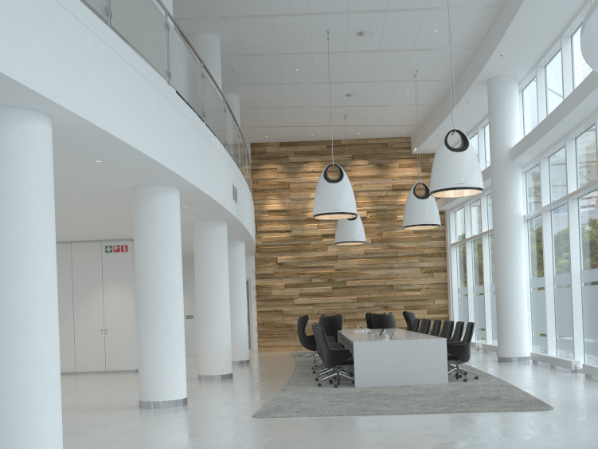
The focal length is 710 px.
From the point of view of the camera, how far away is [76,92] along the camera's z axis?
6603 millimetres

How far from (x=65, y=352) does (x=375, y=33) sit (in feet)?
32.5

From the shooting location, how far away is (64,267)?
16.7 m

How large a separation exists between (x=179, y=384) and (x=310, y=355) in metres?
9.80

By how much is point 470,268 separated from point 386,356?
1015cm

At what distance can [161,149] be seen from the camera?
8.77m

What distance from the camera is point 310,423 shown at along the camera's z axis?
7740mm

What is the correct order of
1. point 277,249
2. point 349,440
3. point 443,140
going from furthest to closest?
point 277,249 → point 443,140 → point 349,440

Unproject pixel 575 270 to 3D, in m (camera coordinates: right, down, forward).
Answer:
(5.02, 0.83, 12.58)

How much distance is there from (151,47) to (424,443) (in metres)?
5.65

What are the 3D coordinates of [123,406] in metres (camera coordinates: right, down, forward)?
(-2.52, 2.60, 10.06)

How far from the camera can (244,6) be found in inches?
516

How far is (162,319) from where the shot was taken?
9772mm

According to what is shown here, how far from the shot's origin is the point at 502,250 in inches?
592

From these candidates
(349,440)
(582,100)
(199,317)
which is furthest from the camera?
(199,317)

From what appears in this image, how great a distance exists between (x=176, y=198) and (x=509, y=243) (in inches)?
311

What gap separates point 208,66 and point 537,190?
7.31m

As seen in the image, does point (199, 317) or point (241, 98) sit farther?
point (241, 98)

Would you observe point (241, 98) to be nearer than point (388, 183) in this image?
Yes

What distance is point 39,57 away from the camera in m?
6.01

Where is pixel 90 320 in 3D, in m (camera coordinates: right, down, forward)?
(-4.85, 2.23, 16.55)

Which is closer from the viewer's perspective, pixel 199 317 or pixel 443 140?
pixel 443 140

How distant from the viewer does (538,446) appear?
595 centimetres
